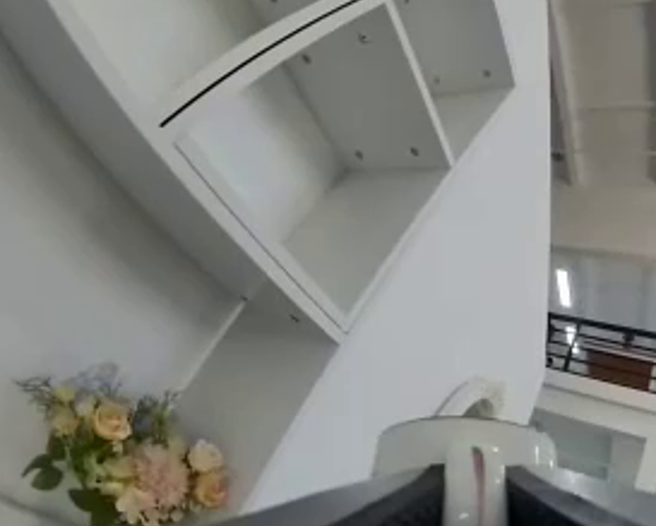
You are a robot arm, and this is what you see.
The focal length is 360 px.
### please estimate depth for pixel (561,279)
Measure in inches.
Roughly 212.8 in from the viewpoint.

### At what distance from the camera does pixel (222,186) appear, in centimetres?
Estimated at 32.8 cm.

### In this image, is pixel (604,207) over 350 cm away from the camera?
Yes

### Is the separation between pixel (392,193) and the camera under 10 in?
No

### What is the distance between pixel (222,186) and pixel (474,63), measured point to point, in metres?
approx 0.613 m

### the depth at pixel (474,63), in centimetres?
Around 66.5 cm.

